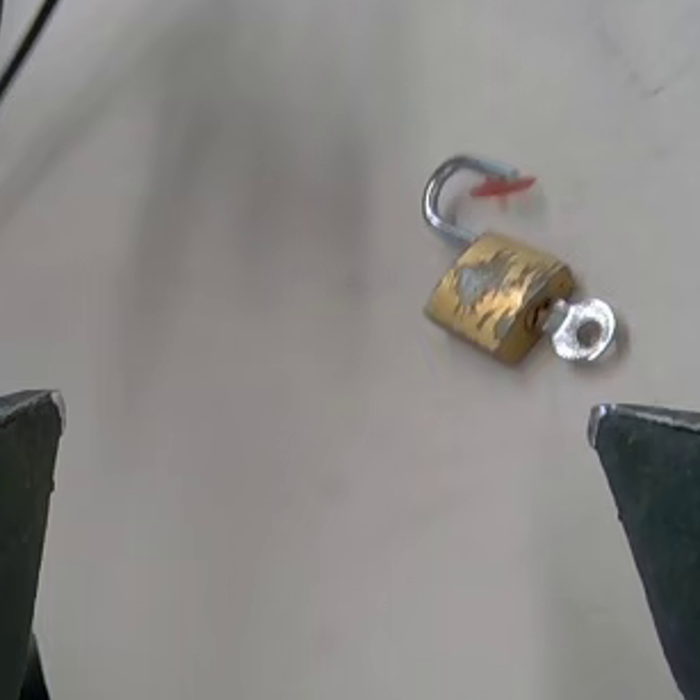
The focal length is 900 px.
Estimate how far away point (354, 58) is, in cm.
28.6
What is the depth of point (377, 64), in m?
0.28
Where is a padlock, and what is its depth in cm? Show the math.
Pixel: (502, 297)
Opposite edges: (433, 321), (537, 249)
Size in pixels = √((537 − 433)² + (321 − 249)²) = 126 px
Real size ≈ 2.7 cm
Distance from the camera = focal length × real size / size in pixels = 900 × 2.7 / 126 = 19.3 cm
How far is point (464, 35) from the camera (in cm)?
25.7
